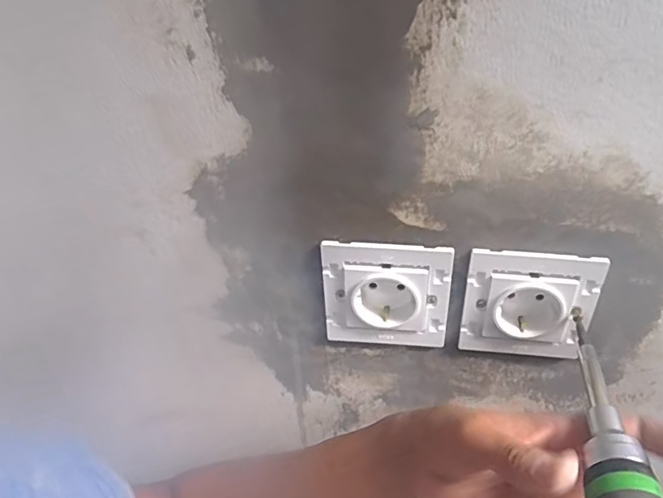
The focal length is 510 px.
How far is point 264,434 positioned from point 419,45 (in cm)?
33.8

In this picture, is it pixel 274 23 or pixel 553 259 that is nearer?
pixel 274 23

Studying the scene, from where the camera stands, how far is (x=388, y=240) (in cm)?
31.9

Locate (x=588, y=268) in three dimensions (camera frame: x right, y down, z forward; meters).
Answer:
(0.158, 0.012, 0.300)

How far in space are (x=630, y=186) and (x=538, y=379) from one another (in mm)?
158

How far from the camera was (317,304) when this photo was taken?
35.4cm

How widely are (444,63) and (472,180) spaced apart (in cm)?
6.5

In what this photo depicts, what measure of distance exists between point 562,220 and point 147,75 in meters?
0.24

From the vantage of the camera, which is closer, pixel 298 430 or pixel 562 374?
pixel 562 374

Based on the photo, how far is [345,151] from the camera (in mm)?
295

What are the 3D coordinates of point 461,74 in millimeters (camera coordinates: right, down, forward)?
(66, -87, 260)

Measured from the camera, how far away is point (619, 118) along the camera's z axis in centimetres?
25.5

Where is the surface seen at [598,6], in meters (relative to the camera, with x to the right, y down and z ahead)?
(0.122, -0.110, 0.231)

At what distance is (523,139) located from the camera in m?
0.27

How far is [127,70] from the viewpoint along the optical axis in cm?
29.3

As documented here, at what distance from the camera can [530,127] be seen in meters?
0.27

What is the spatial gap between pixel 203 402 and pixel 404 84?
309mm

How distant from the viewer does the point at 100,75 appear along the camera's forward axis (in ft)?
0.98

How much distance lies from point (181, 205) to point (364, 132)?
125mm

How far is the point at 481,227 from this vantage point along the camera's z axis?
11.91 inches

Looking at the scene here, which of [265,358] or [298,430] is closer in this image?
[265,358]

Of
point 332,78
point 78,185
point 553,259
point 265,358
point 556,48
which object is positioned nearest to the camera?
point 556,48

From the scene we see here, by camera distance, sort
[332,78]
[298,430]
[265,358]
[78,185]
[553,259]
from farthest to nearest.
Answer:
[298,430], [265,358], [78,185], [553,259], [332,78]
